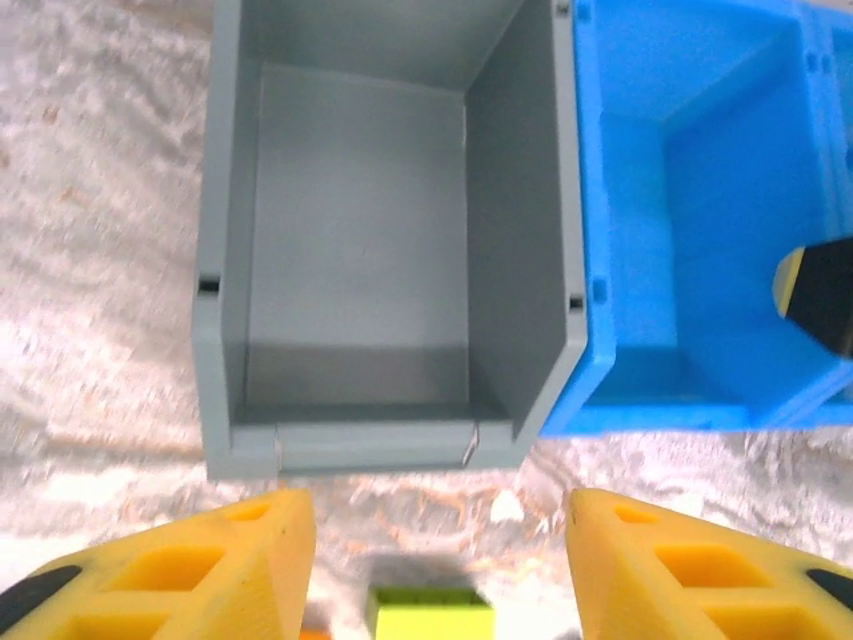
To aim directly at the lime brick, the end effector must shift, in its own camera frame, down.
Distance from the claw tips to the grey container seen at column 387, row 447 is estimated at 152 mm.
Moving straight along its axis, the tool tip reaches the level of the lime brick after 105 mm.
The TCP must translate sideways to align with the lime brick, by 5 mm left.
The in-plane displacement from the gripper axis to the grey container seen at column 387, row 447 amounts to 24 mm left and 85 mm down.
